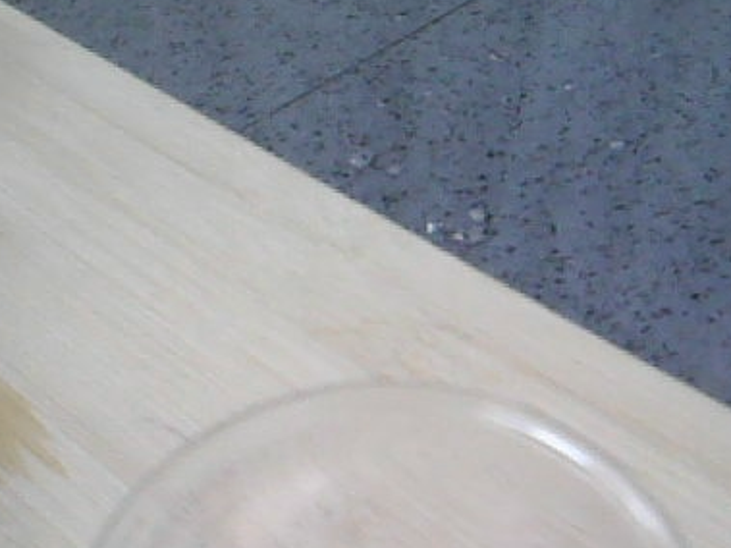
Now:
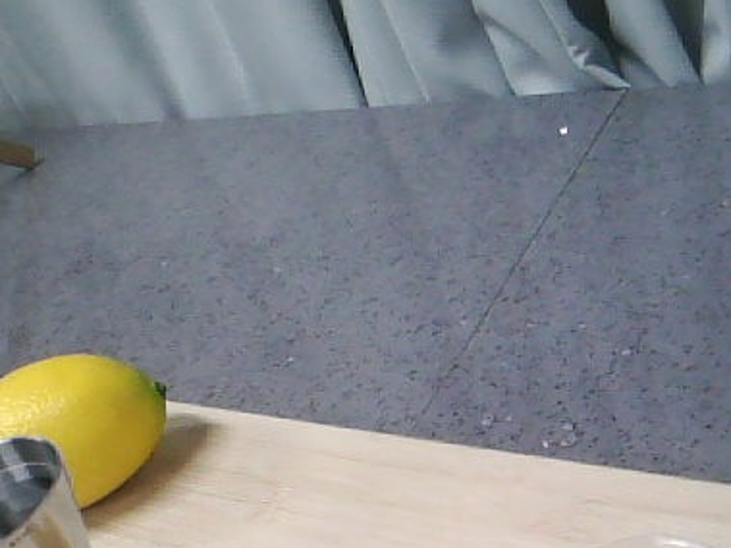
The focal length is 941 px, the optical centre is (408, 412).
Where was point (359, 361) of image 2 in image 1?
[219, 12]
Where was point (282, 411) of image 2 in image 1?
[67, 33]
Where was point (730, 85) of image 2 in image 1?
out of view
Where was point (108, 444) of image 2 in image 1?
out of view
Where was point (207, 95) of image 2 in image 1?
out of view
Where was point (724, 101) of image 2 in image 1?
out of view
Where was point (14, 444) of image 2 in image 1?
out of view
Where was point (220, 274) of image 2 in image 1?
out of view
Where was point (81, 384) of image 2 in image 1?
out of view
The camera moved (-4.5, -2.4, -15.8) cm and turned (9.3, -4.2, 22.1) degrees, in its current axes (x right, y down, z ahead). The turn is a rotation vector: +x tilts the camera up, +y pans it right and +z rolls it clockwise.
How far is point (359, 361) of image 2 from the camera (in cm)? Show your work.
Match in image 1: (219, 12)
Lens distortion: small
With the camera's turn undone = (219, 12) rotated by (-9.3, 4.2, -22.1) degrees = (196, 263)
Shift in x = 196 − 359 = -163 px
Pixels from centre = 196 − 408 = -212 px
Depth = (focal length × move right − pixels from centre × move ahead) / shift = (941 × (-4.5) − (-212) × (-15.8)) / (-163) = (-4234.5 − 3349.6) / (-163) = -7584.1 / (-163) = 46.5 cm
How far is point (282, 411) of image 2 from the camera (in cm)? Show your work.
Match in image 1: (67, 33)
Lens distortion: small
With the camera's turn undone = (67, 33) rotated by (-9.3, 4.2, -22.1) degrees = (72, 336)
Shift in x = 72 − 282 = -210 px
Pixels from centre = 72 − 408 = -336 px
Depth = (focal length × move right − pixels from centre × move ahead) / shift = (941 × (-4.5) − (-336) × (-15.8)) / (-210) = (-4234.5 − 5308.8) / (-210) = -9543.3 / (-210) = 45.4 cm
